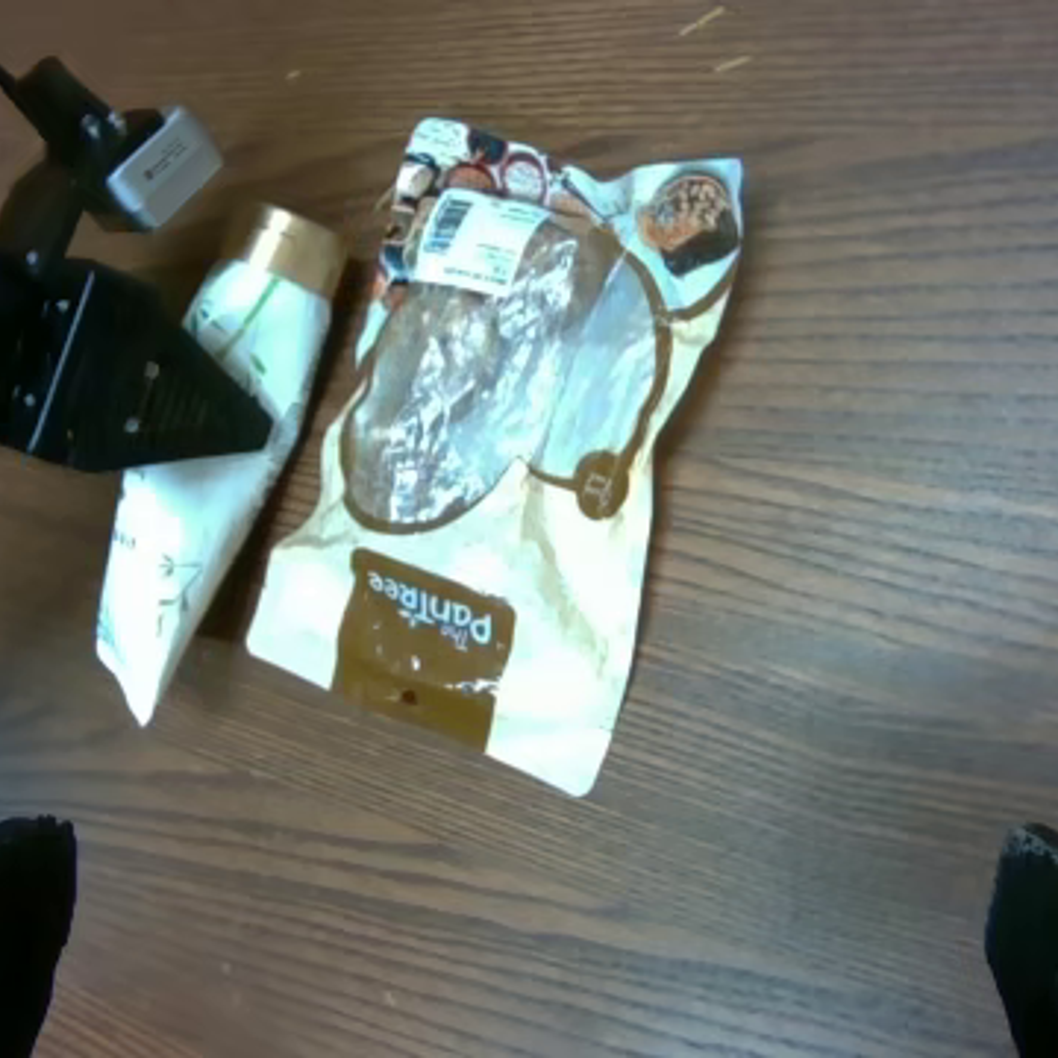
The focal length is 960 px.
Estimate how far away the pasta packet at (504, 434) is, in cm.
36.5
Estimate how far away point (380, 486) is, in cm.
37.2
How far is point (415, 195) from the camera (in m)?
0.368
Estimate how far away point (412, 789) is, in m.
0.379
